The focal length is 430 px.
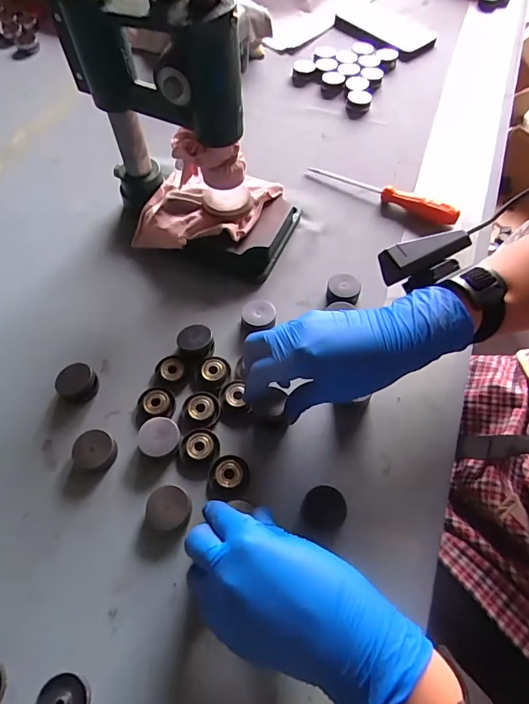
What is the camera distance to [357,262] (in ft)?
1.515

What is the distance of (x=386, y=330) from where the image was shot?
0.308m

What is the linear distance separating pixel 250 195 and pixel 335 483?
0.307 metres

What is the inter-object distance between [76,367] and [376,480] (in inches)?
10.90

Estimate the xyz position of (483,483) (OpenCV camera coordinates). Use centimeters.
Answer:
(20.2, 12.1, 39.3)

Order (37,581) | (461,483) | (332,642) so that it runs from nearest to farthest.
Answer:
(332,642) < (37,581) < (461,483)

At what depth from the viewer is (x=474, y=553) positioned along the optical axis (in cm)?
37.6

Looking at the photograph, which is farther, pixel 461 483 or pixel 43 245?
pixel 43 245

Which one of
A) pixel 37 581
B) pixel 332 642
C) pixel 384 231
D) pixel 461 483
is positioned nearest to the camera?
pixel 332 642

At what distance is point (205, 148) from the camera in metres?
0.383

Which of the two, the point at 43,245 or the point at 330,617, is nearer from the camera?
the point at 330,617

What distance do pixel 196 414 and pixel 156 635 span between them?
0.519 ft

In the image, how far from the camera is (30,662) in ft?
0.941

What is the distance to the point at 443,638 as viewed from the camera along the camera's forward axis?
332 millimetres

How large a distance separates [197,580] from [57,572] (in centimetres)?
12.2

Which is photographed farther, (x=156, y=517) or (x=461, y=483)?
(x=461, y=483)

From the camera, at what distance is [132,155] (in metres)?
0.454

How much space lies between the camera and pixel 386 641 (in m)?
0.221

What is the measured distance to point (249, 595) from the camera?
237 millimetres

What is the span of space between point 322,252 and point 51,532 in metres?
0.365

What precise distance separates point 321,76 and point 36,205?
0.452 metres

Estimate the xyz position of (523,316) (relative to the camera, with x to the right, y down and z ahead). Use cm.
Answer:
(20.4, -2.8, 33.4)

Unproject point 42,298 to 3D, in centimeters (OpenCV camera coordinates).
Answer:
(-23.3, -5.6, 45.0)
